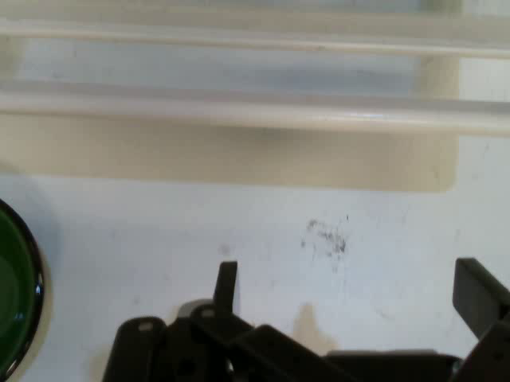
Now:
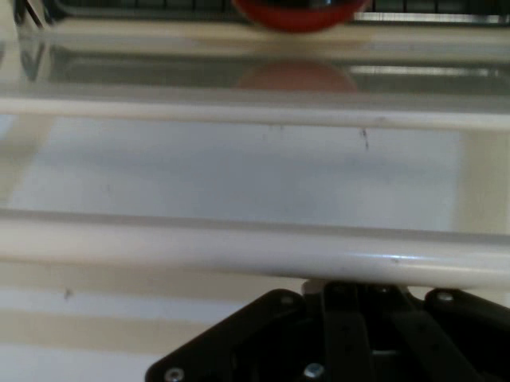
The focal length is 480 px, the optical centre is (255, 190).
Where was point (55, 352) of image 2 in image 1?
[74, 145]
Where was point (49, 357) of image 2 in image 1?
[69, 149]
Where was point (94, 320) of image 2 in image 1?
[104, 120]
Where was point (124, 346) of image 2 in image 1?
[132, 140]
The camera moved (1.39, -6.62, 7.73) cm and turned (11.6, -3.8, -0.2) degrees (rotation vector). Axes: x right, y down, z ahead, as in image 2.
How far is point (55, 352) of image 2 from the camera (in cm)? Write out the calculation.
Match in image 1: (74, 145)
Lens distortion: small
With the camera's turn undone = (74, 145) rotated by (-11.6, 3.8, 0.2) degrees = (109, 242)
Disparity in y = 242 - 352 = -110 px
Pixels from centre = 242 - 190 = 52 px
Depth = (focal length × move down - pixels from centre × move ahead) / disparity = (480 × (-6.62) - 52 × 7.73) / (-110) = (-3177.6 - 401.96) / (-110) = -3579.56 / (-110) = 32.5 cm
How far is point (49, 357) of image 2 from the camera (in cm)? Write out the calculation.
Match in image 1: (69, 149)
Lens distortion: small
With the camera's turn undone = (69, 149) rotated by (-11.6, 3.8, 0.2) degrees = (104, 246)
Disparity in y = 246 - 357 = -111 px
Pixels from centre = 246 - 190 = 56 px
Depth = (focal length × move down - pixels from centre × move ahead) / disparity = (480 × (-6.62) - 56 × 7.73) / (-111) = (-3177.6 - 432.88) / (-111) = -3610.48 / (-111) = 32.5 cm
